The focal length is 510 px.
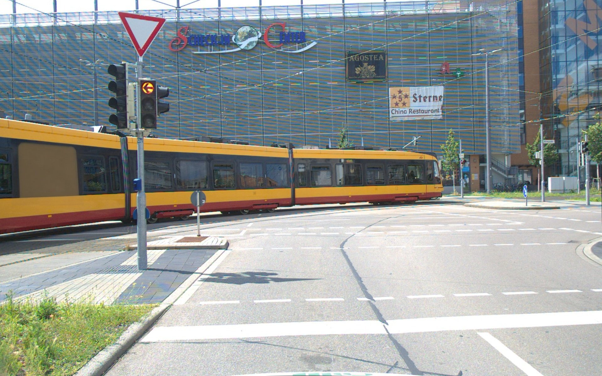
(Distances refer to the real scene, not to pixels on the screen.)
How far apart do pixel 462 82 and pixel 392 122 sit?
32.9 feet

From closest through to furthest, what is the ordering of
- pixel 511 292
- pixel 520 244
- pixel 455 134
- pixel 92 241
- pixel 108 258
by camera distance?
1. pixel 511 292
2. pixel 108 258
3. pixel 520 244
4. pixel 92 241
5. pixel 455 134

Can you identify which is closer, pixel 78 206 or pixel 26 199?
pixel 26 199

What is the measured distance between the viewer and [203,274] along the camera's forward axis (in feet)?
28.1

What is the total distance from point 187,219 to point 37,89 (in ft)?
177

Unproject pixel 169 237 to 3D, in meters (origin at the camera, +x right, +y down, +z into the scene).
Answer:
(-3.70, 1.37, 13.76)

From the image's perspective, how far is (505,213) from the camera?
2183cm

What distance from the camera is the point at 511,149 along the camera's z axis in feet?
211

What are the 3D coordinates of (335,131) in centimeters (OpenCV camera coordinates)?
(372, -654, 6462)

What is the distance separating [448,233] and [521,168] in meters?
61.3

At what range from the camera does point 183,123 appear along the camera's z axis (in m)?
65.0

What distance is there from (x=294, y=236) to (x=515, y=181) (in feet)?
192

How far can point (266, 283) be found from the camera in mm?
7756

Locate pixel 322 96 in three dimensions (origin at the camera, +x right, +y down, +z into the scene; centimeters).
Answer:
(208, -1076, 6466)

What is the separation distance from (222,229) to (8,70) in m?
62.5

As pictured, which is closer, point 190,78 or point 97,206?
point 97,206

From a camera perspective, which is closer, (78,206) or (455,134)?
(78,206)

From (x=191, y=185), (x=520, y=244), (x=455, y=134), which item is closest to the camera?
(x=520, y=244)

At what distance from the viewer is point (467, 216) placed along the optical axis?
2075 cm

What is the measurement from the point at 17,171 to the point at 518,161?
6728cm

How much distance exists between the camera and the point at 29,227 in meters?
14.5

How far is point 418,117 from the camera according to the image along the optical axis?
2534 inches

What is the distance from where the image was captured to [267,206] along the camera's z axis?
2609 centimetres
